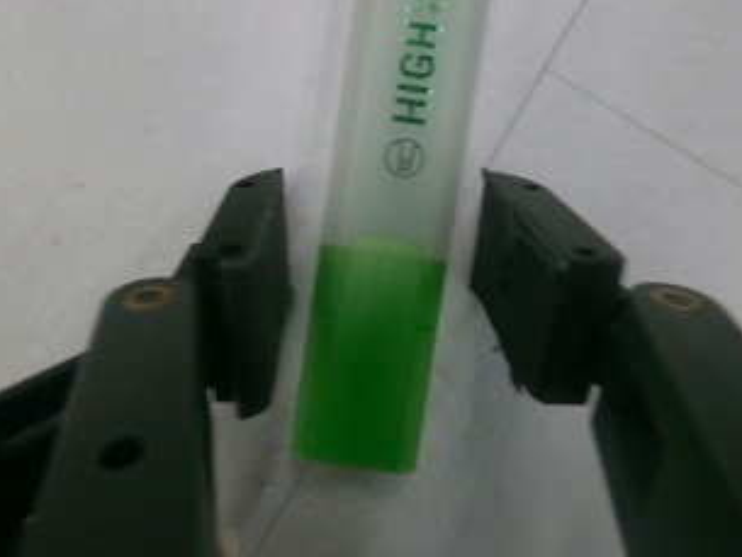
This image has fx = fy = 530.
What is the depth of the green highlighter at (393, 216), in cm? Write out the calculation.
Real span ≈ 2.3 cm
Edges: (328, 206), (451, 225)
Apparent span = √((451 − 328)² + (225 − 206)²) = 124 px
Depth = focal length × real span ÷ apparent span = 530 × 2.3 ÷ 124 = 9.8 cm
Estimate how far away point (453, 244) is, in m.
0.11
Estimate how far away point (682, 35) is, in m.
0.11
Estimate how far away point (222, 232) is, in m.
0.08
